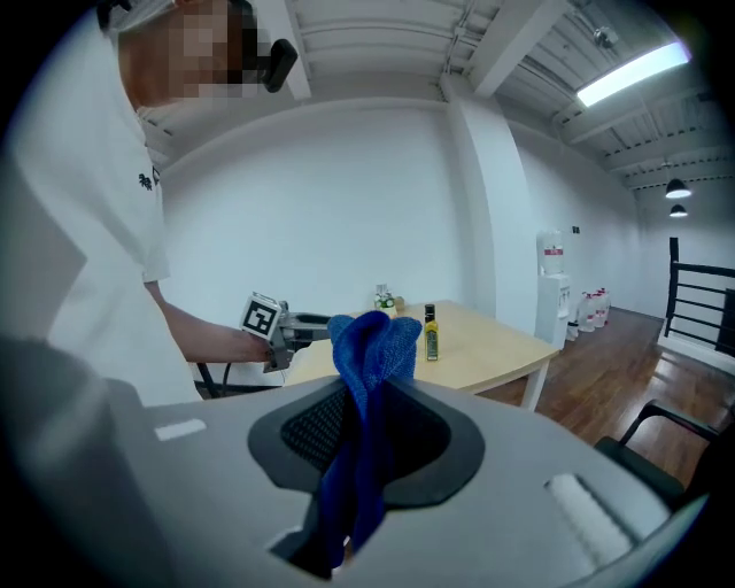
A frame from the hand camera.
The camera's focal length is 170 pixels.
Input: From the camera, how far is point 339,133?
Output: About 117 centimeters.
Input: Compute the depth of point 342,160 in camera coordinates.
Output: Point 342,160 sits about 121 centimeters away.
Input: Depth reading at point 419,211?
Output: Depth: 130 centimeters.
